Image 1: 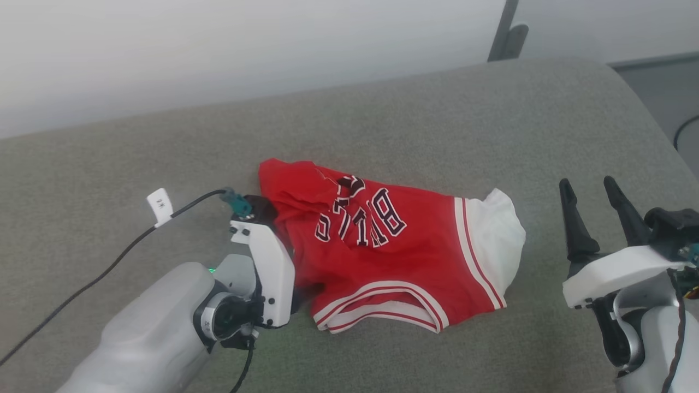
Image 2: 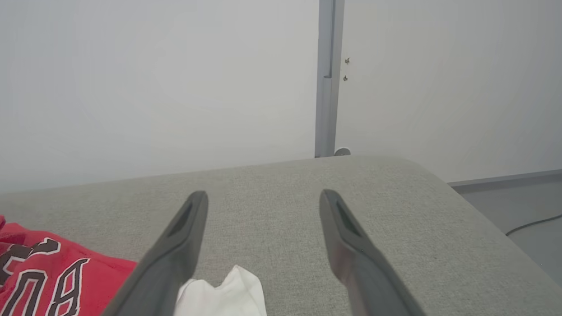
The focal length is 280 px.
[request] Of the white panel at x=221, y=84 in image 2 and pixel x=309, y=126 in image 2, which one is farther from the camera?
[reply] pixel x=309, y=126 in image 2
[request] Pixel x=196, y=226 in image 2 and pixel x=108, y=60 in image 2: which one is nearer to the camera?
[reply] pixel x=196, y=226 in image 2
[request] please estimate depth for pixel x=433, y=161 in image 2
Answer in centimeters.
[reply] 83.5 centimeters
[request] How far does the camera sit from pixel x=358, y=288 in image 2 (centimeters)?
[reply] 7.4 centimeters
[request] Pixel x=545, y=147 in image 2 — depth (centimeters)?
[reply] 89.6 centimeters
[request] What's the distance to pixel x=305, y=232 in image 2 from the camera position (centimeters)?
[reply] 32.4 centimeters
